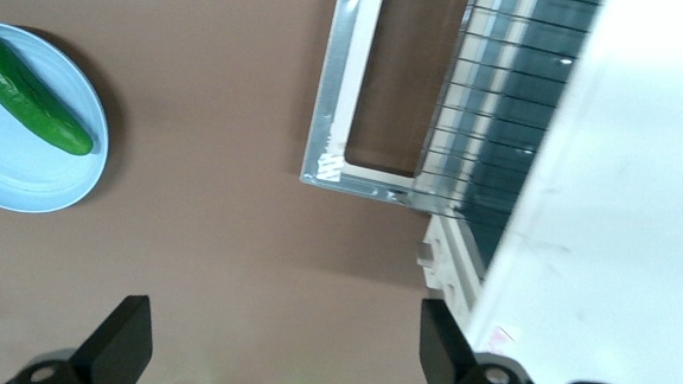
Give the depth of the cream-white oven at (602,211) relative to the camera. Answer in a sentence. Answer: The range from the camera to the cream-white oven at (602,211) is 31.1cm.
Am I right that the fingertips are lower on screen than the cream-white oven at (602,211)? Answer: Yes.
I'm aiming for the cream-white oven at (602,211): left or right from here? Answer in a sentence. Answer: For alignment with the cream-white oven at (602,211), the direction of travel is right.
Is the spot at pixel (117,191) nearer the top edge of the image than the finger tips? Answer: Yes.
